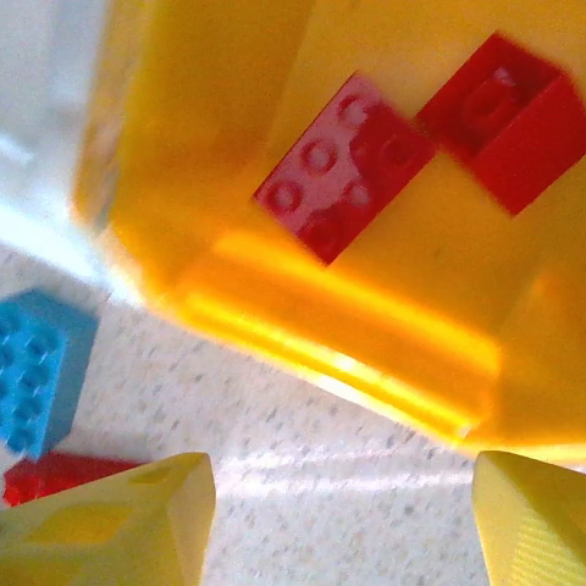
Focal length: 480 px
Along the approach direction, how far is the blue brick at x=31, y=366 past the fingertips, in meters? about 0.084 meters
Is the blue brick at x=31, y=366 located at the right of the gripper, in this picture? no
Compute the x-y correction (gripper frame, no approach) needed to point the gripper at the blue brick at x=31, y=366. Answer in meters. left 0.119 meters, then down 0.033 meters
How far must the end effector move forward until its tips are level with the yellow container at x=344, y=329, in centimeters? about 5.6 centimeters
